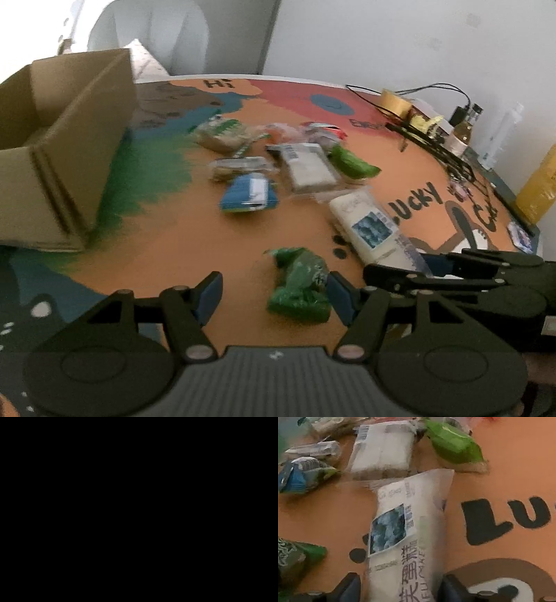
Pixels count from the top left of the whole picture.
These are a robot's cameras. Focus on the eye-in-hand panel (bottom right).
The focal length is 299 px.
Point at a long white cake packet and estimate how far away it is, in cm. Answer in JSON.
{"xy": [405, 561], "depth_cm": 13.4}
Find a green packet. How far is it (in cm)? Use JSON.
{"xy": [283, 555], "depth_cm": 16.9}
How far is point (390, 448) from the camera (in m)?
0.233
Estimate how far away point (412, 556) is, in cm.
13.4
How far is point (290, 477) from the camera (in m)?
0.219
